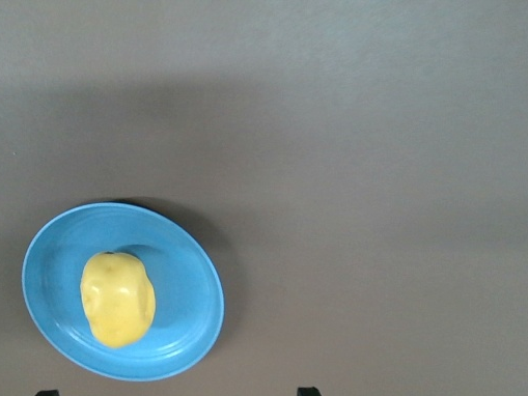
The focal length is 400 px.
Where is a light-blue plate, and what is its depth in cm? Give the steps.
Pixel: (184, 332)
Endpoints: (30, 245), (216, 338)
Apparent size = √((216 - 30)² + (338 - 245)²) = 208 px
Physical size ≈ 20.0 cm
Distance = focal length × physical size / apparent size = 400 × 20.0 / 208 = 38.5 cm
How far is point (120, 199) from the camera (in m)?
0.372
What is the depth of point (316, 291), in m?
0.386
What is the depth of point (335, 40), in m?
0.298
